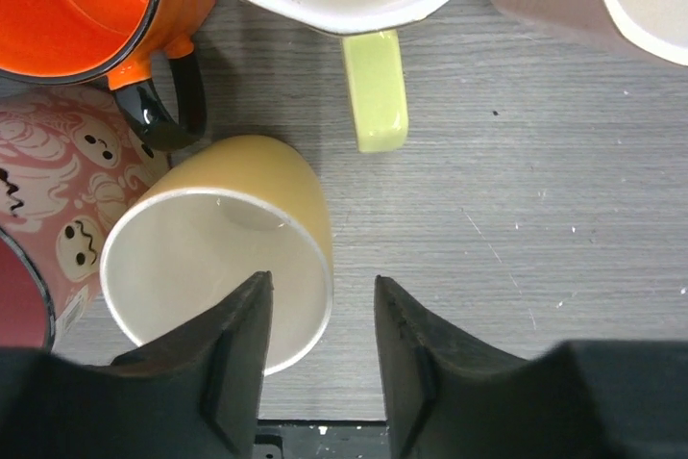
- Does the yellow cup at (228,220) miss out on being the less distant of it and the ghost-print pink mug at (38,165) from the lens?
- Yes
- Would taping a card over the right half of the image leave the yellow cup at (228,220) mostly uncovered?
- Yes
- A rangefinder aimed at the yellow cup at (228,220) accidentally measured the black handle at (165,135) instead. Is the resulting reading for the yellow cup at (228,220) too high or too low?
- Too low
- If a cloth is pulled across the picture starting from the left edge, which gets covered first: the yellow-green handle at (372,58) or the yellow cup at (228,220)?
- The yellow cup
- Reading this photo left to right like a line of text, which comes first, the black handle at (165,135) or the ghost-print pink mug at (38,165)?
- The ghost-print pink mug
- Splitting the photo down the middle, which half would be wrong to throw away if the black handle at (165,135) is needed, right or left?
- Left
